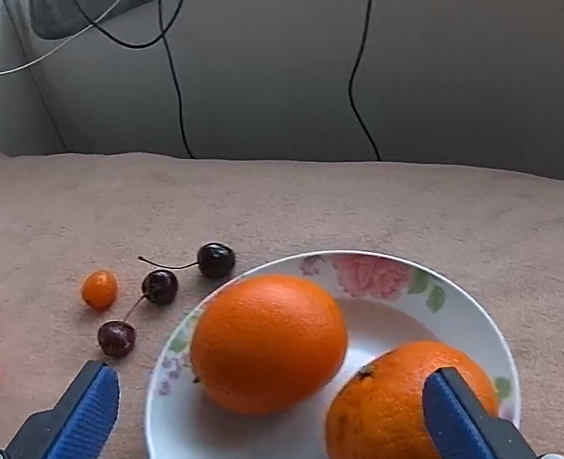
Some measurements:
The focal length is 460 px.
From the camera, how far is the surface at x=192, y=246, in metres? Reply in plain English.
The depth of the surface at x=192, y=246 is 0.339 metres.
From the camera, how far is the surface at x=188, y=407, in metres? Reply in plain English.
The depth of the surface at x=188, y=407 is 0.215 metres.
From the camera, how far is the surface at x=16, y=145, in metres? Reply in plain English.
The depth of the surface at x=16, y=145 is 0.607 metres.
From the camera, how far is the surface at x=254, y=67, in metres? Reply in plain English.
The depth of the surface at x=254, y=67 is 0.498 metres.
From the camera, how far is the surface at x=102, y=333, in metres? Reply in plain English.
The depth of the surface at x=102, y=333 is 0.268 metres.
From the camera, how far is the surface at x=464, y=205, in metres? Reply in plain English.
The depth of the surface at x=464, y=205 is 0.327 metres.
